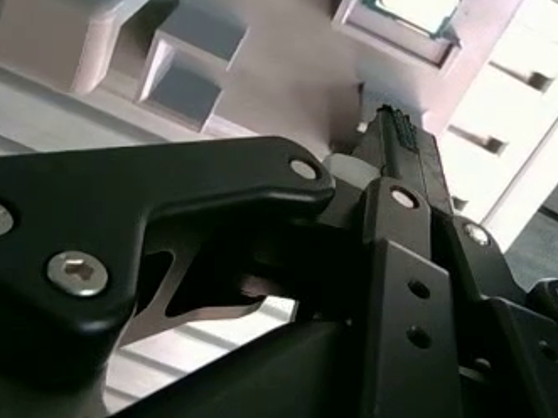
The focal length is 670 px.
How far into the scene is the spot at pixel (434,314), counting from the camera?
9.1cm
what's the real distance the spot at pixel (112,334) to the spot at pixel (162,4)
26.5cm
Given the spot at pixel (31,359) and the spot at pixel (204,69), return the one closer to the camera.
the spot at pixel (31,359)
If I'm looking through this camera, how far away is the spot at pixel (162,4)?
31.5cm
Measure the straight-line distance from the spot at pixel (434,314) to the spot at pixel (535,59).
25.6cm
